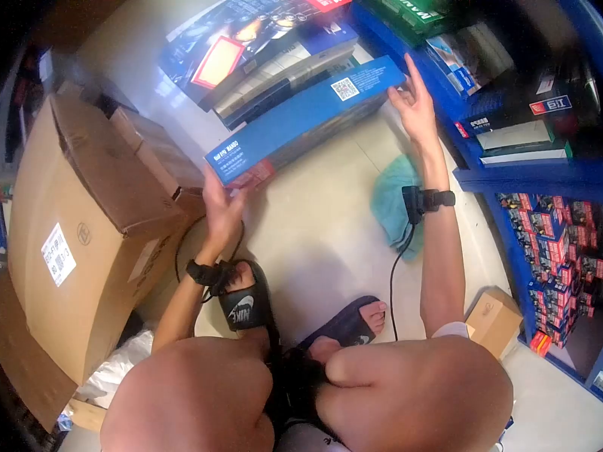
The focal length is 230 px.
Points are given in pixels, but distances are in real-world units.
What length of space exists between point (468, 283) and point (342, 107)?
0.607m

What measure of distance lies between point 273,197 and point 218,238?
17.4 cm

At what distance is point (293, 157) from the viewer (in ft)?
1.561

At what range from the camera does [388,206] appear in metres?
0.481

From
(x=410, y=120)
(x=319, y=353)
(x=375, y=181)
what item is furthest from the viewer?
(x=375, y=181)

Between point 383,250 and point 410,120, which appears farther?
point 383,250

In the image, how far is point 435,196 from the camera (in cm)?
32.1

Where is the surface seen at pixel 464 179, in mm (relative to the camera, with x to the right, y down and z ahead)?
(430, -131, 498)

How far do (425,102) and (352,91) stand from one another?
124 mm

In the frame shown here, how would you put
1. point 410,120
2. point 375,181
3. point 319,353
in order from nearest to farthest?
1. point 410,120
2. point 319,353
3. point 375,181

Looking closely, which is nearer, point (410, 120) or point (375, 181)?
point (410, 120)

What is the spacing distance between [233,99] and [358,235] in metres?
0.404

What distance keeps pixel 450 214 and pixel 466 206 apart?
32.0 cm

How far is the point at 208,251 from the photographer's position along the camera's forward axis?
1.238 feet

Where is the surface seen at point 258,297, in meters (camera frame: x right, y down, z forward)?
(-0.100, 0.161, 0.506)

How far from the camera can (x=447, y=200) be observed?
314mm

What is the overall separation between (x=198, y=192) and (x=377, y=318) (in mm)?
489

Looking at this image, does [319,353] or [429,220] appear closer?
[429,220]

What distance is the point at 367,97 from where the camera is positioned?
13.09 inches

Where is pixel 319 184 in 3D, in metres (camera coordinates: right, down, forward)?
(0.039, -0.093, 0.515)

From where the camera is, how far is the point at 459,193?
1.743ft

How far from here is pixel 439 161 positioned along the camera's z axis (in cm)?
31.5

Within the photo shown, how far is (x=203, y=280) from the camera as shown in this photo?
0.376 meters
